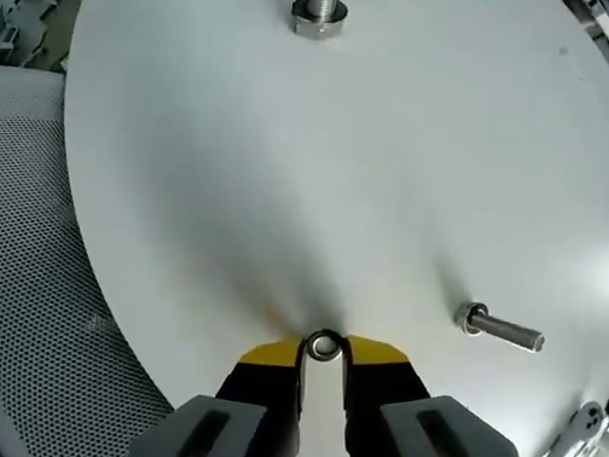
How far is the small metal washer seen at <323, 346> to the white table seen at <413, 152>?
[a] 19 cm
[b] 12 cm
b
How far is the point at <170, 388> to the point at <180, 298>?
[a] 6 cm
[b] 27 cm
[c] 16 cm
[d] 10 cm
a
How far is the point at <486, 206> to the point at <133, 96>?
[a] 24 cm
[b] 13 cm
a
